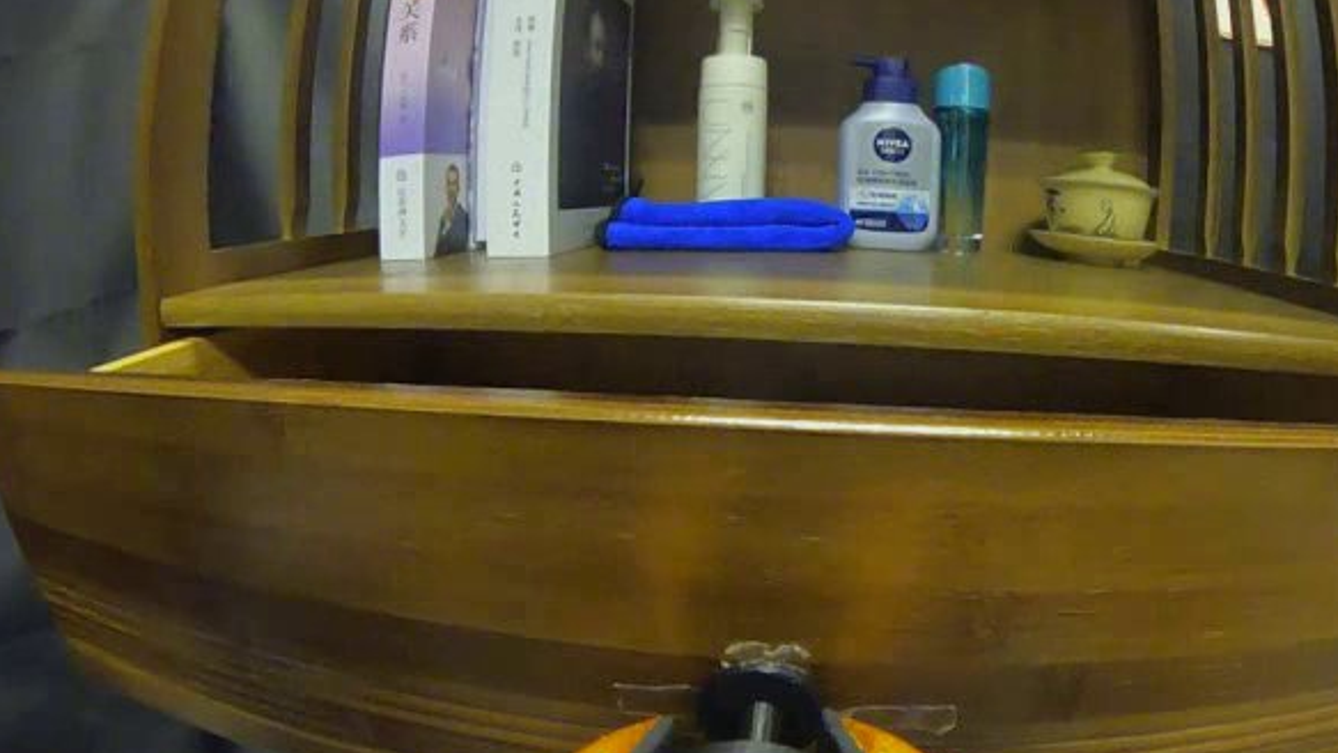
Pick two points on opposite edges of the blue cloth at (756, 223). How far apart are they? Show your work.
Physical size: about 13.2 cm
Edge pixels: (609, 222), (852, 225)
Size in pixels = sqrt((852 - 609)^2 + (225 - 222)^2) = 243 px
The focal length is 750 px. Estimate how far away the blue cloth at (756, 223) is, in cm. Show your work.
Distance from the camera = focal length * physical size / size in pixels = 750 * 13.2 / 243 = 40.7 cm
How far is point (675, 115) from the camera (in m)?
0.514
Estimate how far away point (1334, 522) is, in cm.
13.9
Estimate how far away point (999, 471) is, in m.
0.141
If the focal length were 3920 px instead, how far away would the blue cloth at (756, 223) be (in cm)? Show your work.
Distance from the camera = focal length * physical size / size in pixels = 3920 * 13.2 / 243 = 212.9 cm
